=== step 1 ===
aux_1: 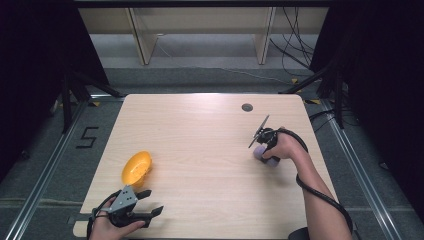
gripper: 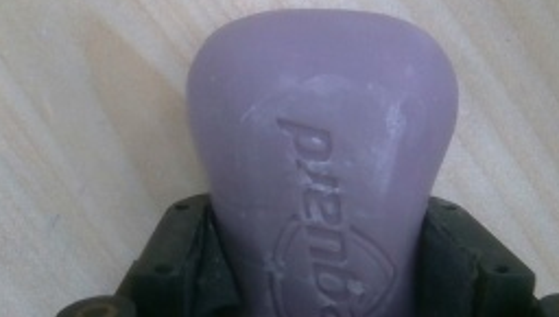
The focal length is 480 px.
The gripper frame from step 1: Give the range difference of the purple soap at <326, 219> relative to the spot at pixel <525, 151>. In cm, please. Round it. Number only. -4
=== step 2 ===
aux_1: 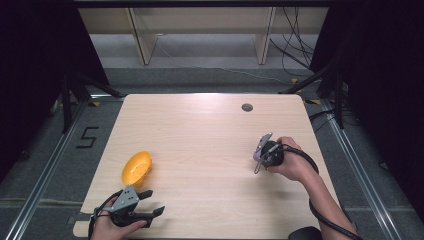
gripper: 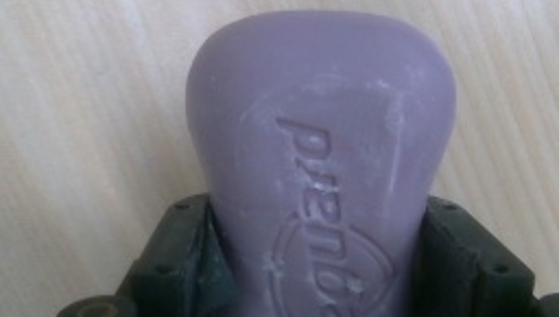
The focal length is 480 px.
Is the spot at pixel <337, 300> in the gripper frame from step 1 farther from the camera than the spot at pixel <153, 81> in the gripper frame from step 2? no
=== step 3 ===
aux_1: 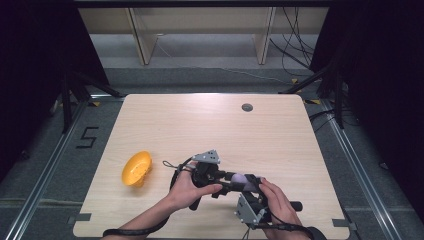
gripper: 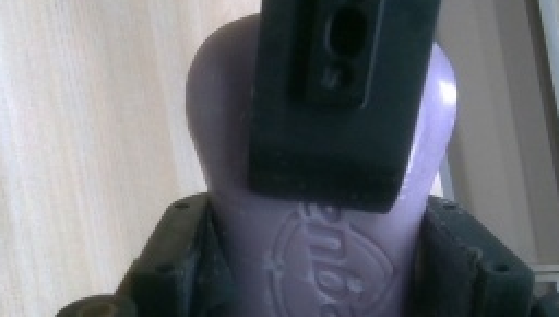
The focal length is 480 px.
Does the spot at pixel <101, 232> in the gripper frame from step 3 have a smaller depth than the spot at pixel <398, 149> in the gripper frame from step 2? no
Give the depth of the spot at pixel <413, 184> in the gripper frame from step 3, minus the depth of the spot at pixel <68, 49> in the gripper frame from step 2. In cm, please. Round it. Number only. -5
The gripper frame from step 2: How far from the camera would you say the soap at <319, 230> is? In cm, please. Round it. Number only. 8
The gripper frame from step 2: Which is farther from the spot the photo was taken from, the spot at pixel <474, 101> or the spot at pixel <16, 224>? spot at pixel <474, 101>
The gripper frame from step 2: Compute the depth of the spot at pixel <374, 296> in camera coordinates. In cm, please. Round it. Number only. 8
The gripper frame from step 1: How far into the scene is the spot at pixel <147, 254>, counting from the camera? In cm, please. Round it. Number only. 7
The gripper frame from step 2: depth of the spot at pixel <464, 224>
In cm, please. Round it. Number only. 9
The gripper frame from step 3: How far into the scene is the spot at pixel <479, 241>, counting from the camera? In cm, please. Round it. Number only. 8
